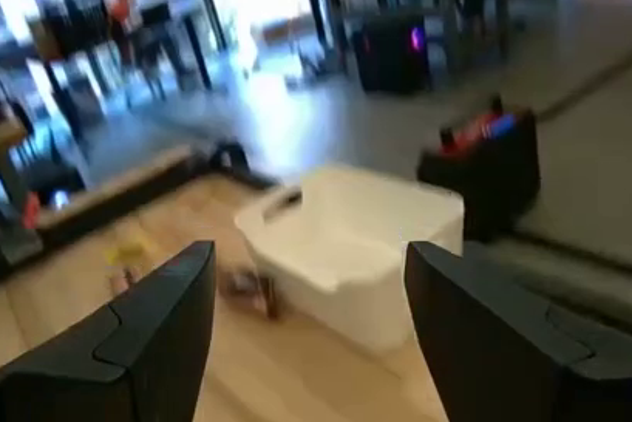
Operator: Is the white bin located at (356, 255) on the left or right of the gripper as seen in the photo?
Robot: right
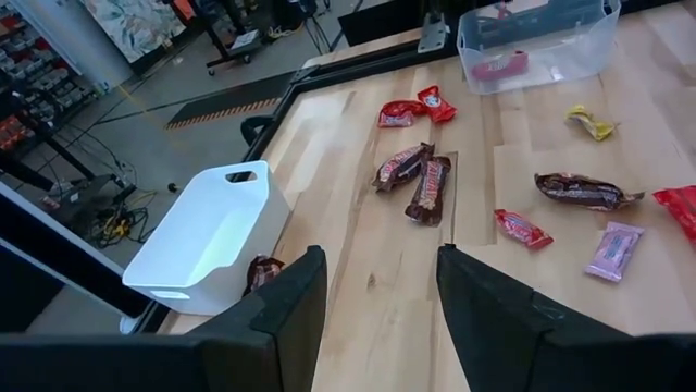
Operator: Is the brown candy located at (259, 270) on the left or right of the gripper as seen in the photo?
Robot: left
